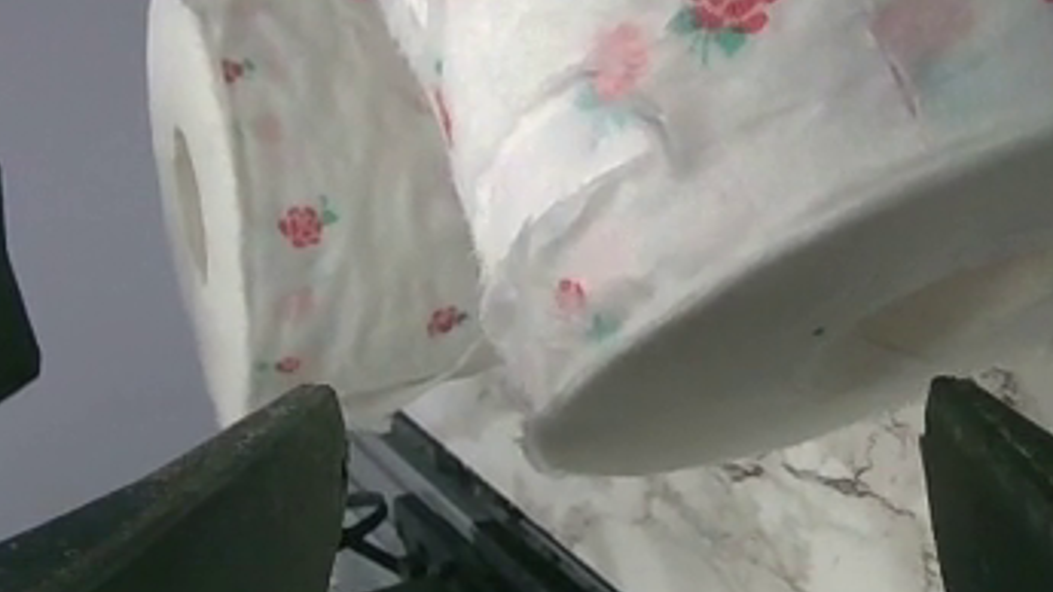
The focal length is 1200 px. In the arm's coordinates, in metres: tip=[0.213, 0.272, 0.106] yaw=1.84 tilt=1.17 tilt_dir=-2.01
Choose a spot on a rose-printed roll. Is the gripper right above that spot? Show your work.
Rose-printed roll: pixel (843, 32)
Where the gripper would land: (673, 403)
Offset right in the picture ≈ 0.033 m
Offset up in the picture ≈ 0.048 m
Picture right, in the arm's axes = (cos(yaw), sin(yaw)) = (cos(1.84), sin(1.84)) = (-0.266, 0.964)
Picture up, in the arm's axes = (-sin(yaw), cos(yaw)) = (-0.964, -0.266)
Move = offset right · picture right + offset up · picture up = 0.033 · (-0.266, 0.964) + 0.048 · (-0.964, -0.266) = (-0.055, 0.019) m
Goal = tip + move = (0.213, 0.272) + (-0.055, 0.019) = (0.158, 0.291) m
Distance to move = √((-0.055)² + 0.019²) = 0.058 m
Lined up (within 0.02 m)? 0.058 ≥ 0.02, so no
